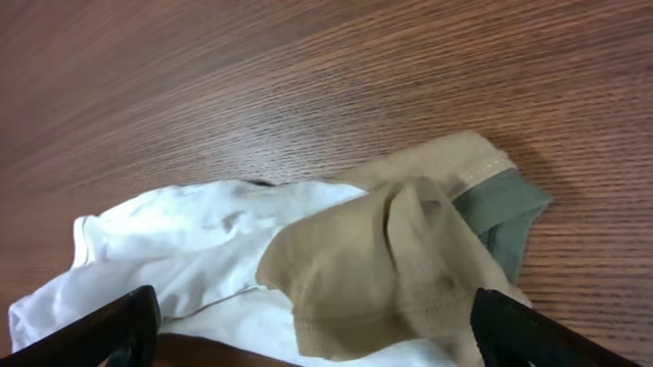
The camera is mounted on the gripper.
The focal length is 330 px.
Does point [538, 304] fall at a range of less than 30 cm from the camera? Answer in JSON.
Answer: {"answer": true}
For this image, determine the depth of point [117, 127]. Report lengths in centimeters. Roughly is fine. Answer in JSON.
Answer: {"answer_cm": 25}
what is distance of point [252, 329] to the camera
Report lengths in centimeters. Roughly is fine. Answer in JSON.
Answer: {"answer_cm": 17}
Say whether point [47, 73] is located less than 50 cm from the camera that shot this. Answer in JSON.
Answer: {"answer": true}
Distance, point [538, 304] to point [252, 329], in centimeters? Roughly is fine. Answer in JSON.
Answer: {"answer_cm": 13}
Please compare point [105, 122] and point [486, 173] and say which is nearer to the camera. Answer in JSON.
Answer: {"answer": "point [486, 173]"}
